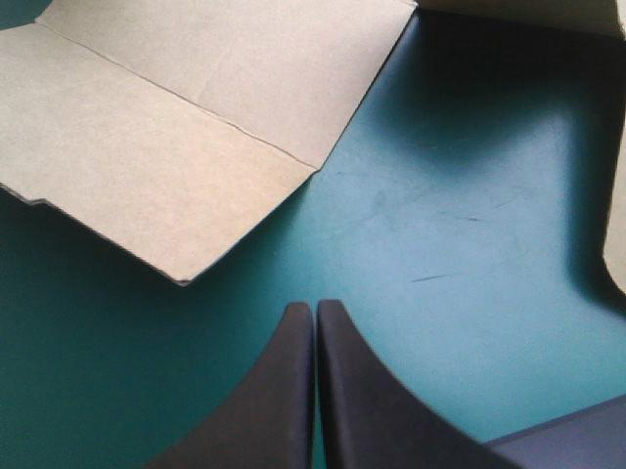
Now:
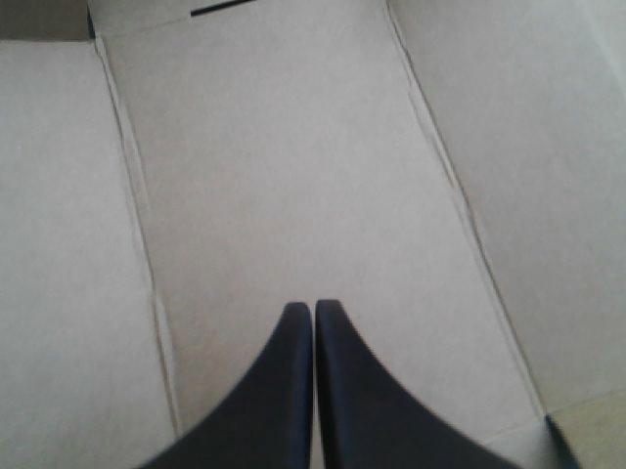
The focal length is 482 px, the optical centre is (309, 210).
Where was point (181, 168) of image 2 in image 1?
out of view
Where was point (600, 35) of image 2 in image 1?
out of view
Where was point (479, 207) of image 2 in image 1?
out of view
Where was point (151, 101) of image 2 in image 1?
out of view
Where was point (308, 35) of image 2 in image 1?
out of view
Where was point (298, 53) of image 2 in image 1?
out of view
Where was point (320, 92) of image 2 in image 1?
out of view
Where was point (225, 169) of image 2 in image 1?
out of view
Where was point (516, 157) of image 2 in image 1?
out of view
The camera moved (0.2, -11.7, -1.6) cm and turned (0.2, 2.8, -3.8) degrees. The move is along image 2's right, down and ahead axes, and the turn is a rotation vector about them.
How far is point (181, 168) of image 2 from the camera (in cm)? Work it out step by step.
In image 1: out of view, so can't triangulate
Depth by eye: about 28.0 cm
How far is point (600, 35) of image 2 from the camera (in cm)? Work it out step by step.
In image 1: out of view, so can't triangulate
Depth by eye: about 29.5 cm
